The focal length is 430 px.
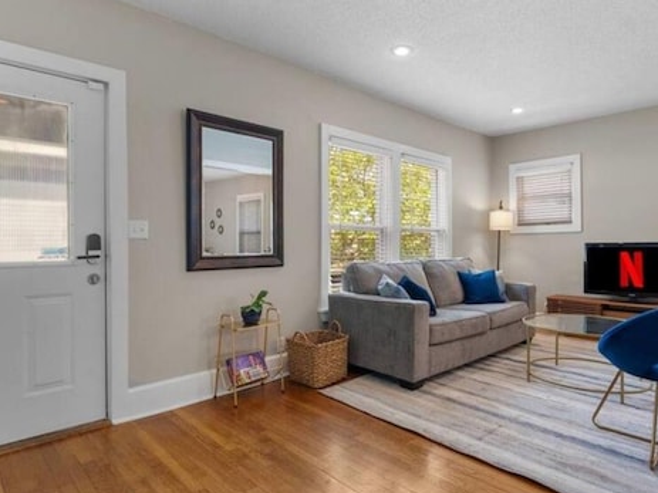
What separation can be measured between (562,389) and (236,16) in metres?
3.29

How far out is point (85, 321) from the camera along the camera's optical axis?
2548mm

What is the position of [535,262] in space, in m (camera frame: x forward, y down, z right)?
(5.24, 0.20, 2.63)

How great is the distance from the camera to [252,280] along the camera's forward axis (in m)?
3.22

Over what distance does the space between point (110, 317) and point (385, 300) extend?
1770 mm

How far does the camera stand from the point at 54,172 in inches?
97.6

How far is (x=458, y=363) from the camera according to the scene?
3.23m

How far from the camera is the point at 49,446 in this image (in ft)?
7.51

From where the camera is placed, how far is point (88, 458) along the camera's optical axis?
2154 millimetres

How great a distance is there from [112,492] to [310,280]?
2.05 m

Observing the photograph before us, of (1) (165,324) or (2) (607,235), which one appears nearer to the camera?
(1) (165,324)

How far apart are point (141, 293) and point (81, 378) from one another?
1.84ft

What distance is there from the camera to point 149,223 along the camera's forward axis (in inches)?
108

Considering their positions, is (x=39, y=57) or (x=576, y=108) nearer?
(x=39, y=57)

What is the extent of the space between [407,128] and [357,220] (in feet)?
4.01

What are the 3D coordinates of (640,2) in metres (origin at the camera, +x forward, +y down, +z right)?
(2.42, -1.44, 1.84)

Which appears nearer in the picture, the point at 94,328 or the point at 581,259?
the point at 94,328

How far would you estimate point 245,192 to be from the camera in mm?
3180

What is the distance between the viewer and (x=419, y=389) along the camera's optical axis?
2.93 meters

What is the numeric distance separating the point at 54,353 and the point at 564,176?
5246 millimetres

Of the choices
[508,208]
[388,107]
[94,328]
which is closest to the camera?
[94,328]

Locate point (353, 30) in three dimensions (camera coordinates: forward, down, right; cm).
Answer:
(290, -145, 17)

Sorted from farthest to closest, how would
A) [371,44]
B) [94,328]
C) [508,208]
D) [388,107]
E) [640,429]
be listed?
[508,208], [388,107], [371,44], [94,328], [640,429]
